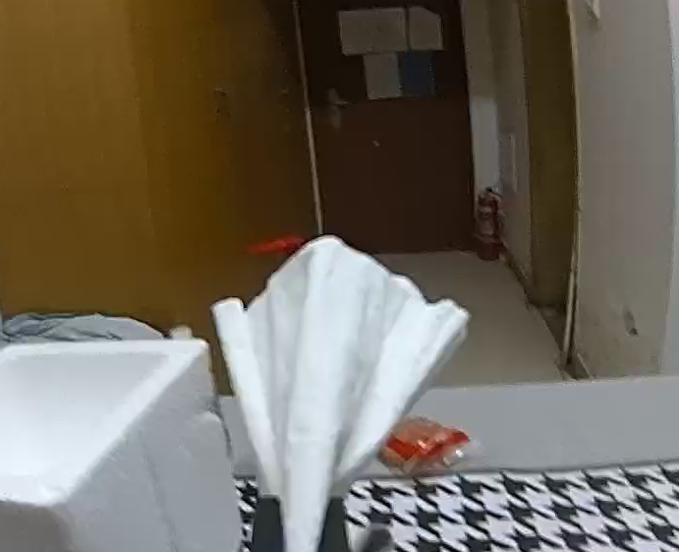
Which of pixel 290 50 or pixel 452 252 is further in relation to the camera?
pixel 452 252

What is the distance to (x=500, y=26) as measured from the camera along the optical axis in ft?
10.40

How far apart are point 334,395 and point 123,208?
151.3 centimetres

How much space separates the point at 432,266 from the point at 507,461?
3.37 meters

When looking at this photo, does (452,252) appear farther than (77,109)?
Yes

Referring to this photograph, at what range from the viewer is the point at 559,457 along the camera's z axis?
0.48m

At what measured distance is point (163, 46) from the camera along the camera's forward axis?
5.218 ft

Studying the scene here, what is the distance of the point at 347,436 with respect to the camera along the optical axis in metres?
0.12

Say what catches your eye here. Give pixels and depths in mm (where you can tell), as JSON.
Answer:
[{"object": "open white foam box", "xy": [45, 468]}, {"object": "red packet", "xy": [424, 444], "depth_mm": 485}, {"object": "white folded cloth", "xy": [330, 370], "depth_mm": 129}, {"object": "houndstooth tablecloth", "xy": [551, 527], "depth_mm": 396}]

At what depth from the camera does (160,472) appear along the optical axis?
0.974 ft

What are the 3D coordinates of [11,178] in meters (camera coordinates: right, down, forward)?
(-0.919, -0.303, 1.516)

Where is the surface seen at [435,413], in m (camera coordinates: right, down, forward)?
(0.095, 0.133, 0.573)

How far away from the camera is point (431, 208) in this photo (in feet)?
13.16

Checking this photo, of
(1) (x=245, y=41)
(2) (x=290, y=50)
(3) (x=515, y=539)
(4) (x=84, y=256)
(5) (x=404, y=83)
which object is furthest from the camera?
(5) (x=404, y=83)

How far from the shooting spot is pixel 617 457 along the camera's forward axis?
472mm

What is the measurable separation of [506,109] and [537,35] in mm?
767

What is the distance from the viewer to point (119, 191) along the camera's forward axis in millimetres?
1500

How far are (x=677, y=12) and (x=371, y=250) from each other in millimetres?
3094
